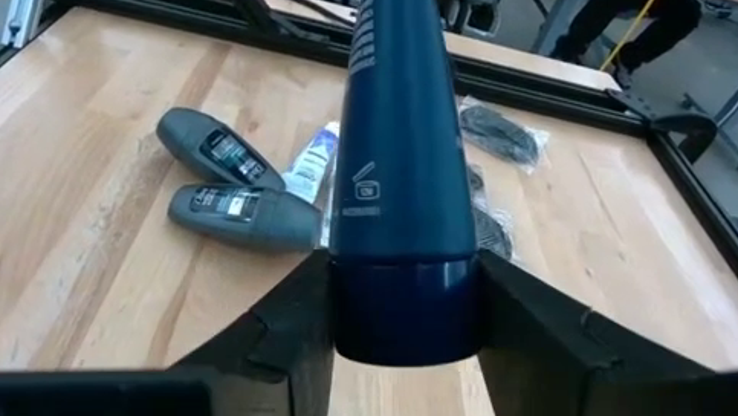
<question>How far into the scene is the point at 274,172, counting from the camera?</question>
<answer>0.396 meters</answer>
<question>How far into the scene is the point at 517,257, counting from the camera?</question>
<answer>0.428 meters</answer>
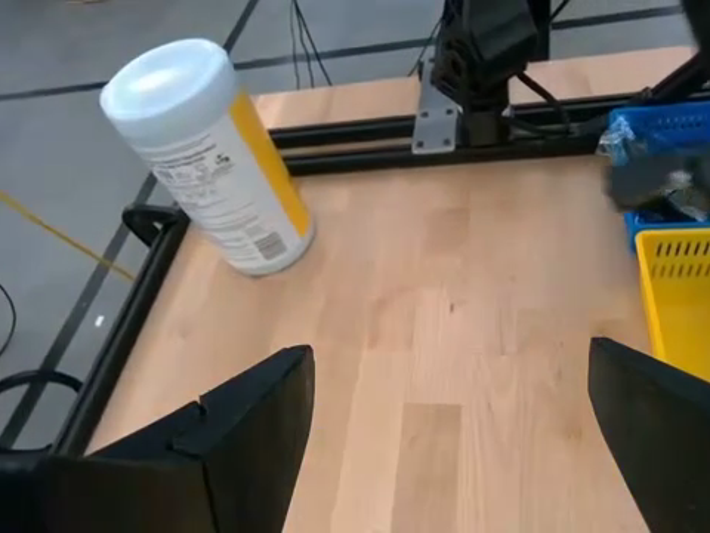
<question>How far into the scene is the point at 135,373, counting from the camera?</question>
<answer>0.500 meters</answer>
<question>How far into the scene is the point at 493,438, counting from the camera?</question>
<answer>0.361 meters</answer>
